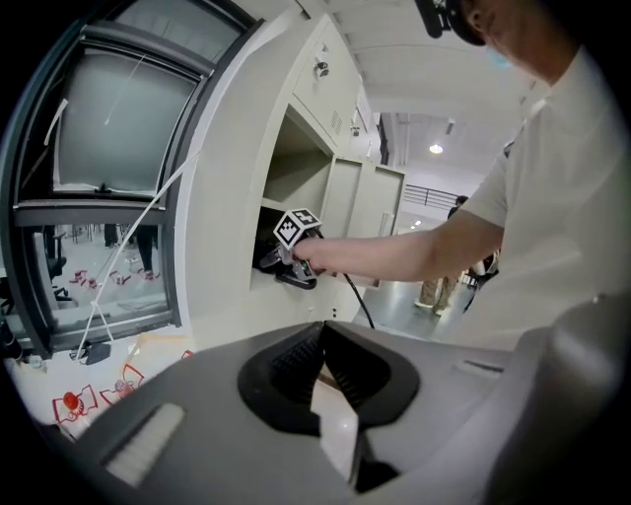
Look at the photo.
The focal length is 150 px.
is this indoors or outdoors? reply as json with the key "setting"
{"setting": "indoors"}
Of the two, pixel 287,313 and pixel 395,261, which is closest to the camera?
Pretty sure it's pixel 395,261.
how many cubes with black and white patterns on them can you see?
just one
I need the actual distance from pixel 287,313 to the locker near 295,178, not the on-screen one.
It comes to 49.6 centimetres.
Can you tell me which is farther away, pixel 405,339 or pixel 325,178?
Pixel 325,178 is further.
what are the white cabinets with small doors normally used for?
storing things
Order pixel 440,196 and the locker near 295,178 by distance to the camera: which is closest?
The nearer one is the locker near 295,178.
